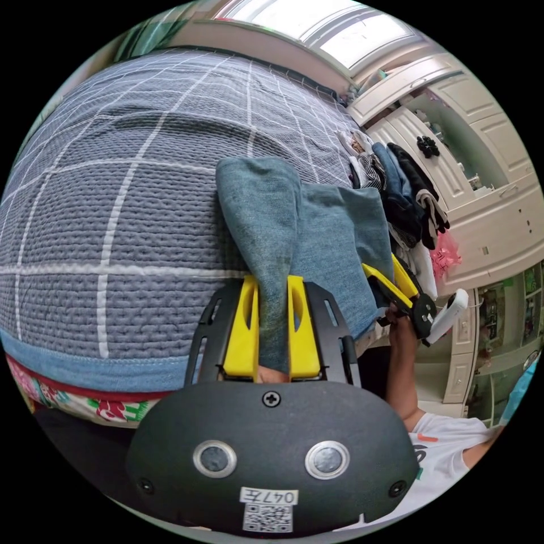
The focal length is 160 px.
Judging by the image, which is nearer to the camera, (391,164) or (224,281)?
(224,281)

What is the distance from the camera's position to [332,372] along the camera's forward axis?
60 millimetres

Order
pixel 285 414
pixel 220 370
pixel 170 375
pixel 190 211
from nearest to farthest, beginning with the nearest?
pixel 285 414 → pixel 220 370 → pixel 170 375 → pixel 190 211

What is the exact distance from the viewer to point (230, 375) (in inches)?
2.44

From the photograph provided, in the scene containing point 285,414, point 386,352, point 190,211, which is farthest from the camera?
point 386,352

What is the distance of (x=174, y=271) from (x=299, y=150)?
39.8 centimetres

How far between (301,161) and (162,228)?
33.8cm

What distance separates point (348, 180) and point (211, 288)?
20.18 inches

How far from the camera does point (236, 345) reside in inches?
2.85

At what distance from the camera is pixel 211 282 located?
159 mm

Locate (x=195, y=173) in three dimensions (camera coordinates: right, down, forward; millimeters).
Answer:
(-104, -139, 173)

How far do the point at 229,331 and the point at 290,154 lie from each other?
1.201 feet

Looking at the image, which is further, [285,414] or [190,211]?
[190,211]

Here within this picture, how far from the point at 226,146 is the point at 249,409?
1.044 ft

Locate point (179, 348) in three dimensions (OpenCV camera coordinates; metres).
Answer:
(-0.087, 0.067, 0.125)

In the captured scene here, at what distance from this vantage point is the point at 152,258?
0.436 feet

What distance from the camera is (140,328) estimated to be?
11.0 cm

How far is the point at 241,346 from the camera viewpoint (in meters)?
0.072

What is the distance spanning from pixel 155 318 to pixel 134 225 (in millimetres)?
100

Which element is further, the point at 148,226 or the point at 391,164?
the point at 391,164

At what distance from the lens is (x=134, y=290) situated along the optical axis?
115mm

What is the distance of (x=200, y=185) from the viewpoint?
173 millimetres

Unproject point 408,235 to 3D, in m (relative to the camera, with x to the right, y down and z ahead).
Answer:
(0.445, -0.135, 0.404)
